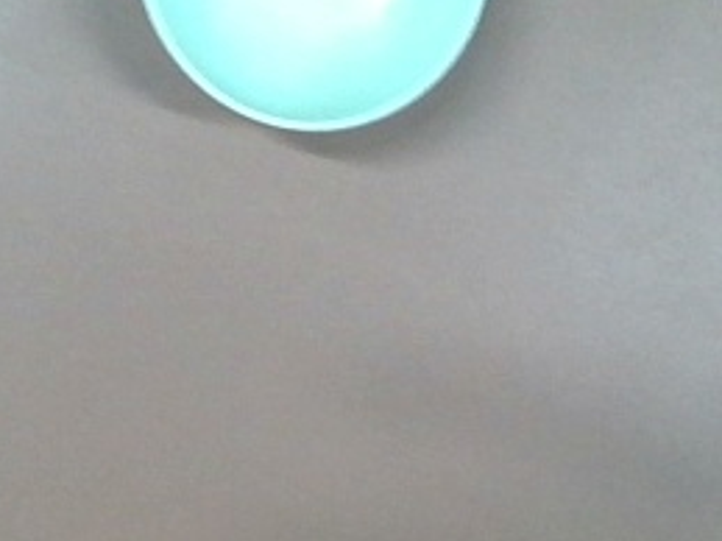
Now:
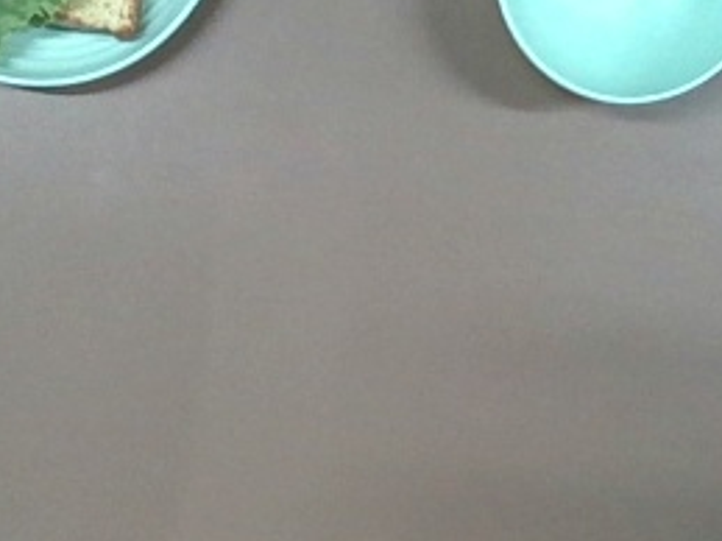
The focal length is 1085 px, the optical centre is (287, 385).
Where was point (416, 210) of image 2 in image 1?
[35, 209]
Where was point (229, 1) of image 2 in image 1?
out of view
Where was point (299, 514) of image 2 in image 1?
out of view
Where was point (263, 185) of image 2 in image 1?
out of view
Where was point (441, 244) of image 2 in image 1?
[60, 255]
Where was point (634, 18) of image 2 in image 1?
[322, 27]
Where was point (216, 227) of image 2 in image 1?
out of view
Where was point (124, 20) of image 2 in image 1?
out of view
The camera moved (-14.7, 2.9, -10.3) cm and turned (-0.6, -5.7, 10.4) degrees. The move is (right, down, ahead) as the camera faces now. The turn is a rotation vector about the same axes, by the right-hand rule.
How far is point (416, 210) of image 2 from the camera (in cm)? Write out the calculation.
Match in image 1: (35, 209)
Lens distortion: small
Corrected for the turn = (35, 209) rotated by (0.6, 5.7, -10.4) degrees = (118, 239)
Shift in x = 118 - 416 = -298 px
Pixels from centre = 118 - 287 = -169 px
Depth = (focal length · move right - pixels from centre · move ahead) / shift = (1085 · (-14.7) - (-169) · (-10.3)) / (-298) = (-15949.5 - 1740.7) / (-298) = -17690.2 / (-298) = 59.4 cm
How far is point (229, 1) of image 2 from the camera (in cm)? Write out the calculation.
Match in image 1: out of view, so can't triangulate
Estimated depth ≈ 57.2 cm
